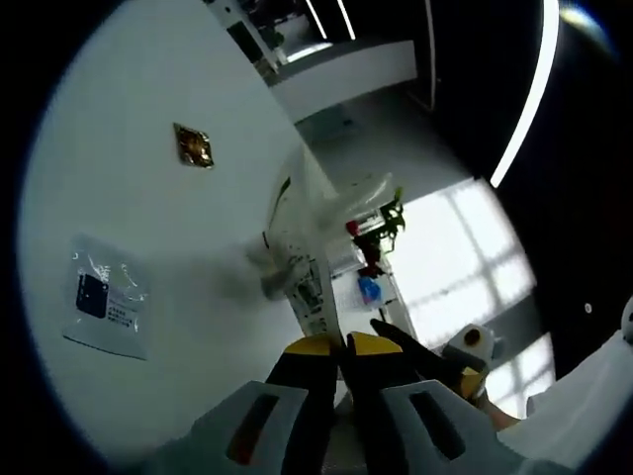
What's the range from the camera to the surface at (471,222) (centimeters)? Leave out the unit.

221

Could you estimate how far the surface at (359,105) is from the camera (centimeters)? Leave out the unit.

296

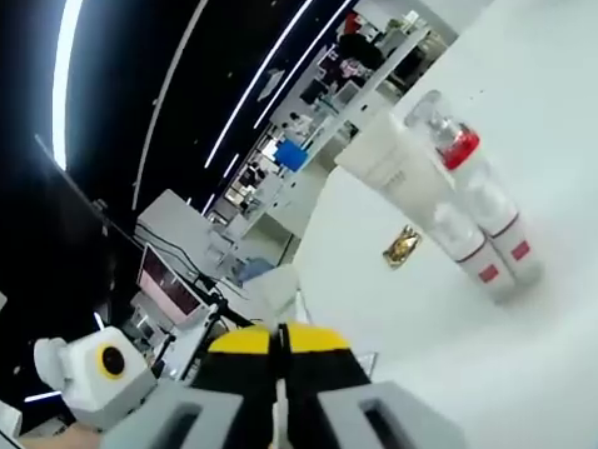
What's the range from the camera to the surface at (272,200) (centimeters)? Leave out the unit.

315

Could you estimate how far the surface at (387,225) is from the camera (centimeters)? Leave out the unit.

46

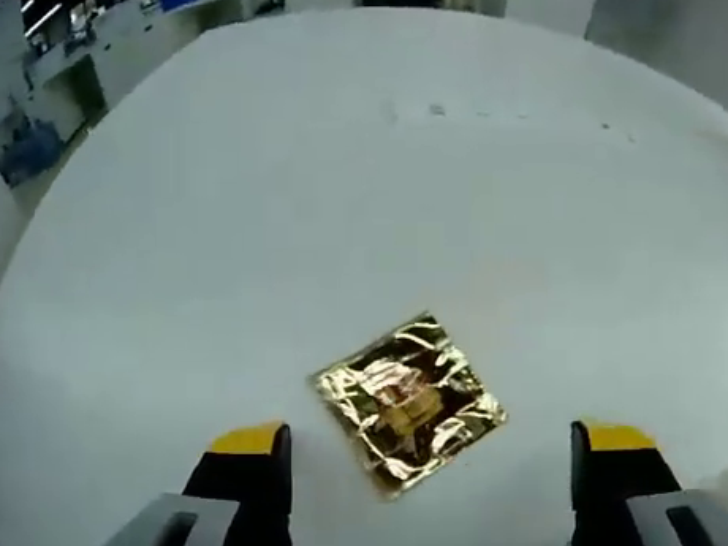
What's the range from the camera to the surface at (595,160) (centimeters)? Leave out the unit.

23

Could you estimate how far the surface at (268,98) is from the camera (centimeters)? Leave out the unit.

30

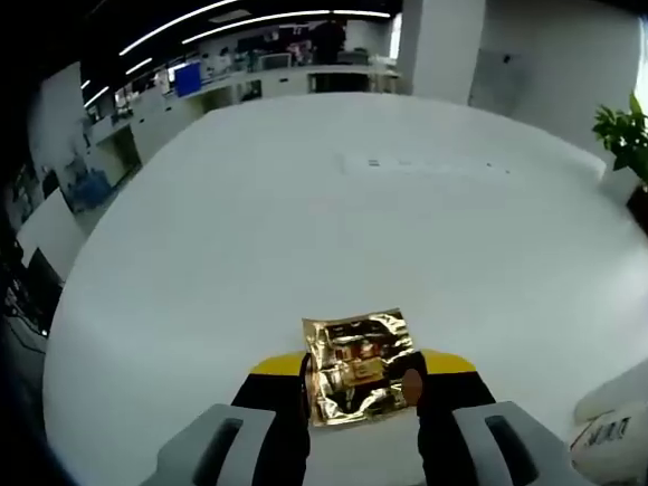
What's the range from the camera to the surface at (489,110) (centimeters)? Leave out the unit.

204

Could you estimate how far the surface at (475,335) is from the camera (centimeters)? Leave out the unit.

13

